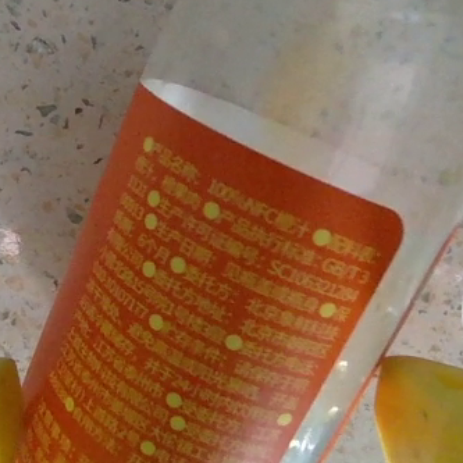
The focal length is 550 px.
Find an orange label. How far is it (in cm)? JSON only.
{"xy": [225, 273], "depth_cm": 7.1}
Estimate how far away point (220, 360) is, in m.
0.072
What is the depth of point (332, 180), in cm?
7.1
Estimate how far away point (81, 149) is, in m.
0.123
